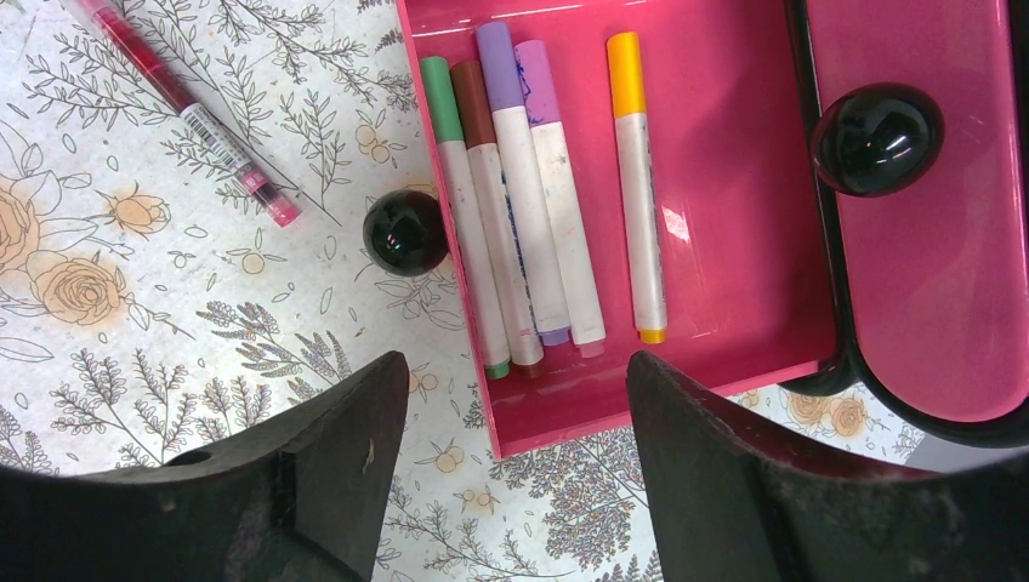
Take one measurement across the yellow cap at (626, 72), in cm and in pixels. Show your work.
True size ~ 3.0 cm
Opposite edges: (622, 32), (630, 113)
Size in the image = sqrt((630 - 622)**2 + (113 - 32)**2) = 81 px
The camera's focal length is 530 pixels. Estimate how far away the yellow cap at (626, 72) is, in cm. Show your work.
Depth = focal length * true size / size in the image = 530 * 3.0 / 81 = 19.6 cm
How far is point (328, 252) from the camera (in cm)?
24.2
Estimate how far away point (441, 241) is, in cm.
18.2
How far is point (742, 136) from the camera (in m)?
0.220
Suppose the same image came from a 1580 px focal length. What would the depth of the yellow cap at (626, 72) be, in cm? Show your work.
Depth = focal length * true size / size in the image = 1580 * 3.0 / 81 = 58.5 cm
